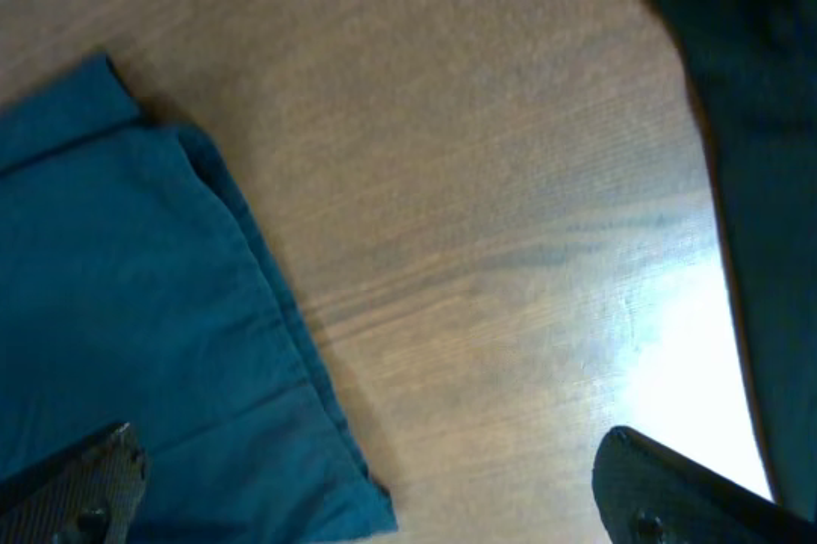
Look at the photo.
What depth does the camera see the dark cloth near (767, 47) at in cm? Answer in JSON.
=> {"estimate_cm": 19.7}
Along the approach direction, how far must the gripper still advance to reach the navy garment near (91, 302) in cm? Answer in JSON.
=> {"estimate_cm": 18.2}
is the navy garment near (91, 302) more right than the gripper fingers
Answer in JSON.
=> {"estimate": false}
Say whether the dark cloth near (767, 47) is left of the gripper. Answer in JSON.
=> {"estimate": false}
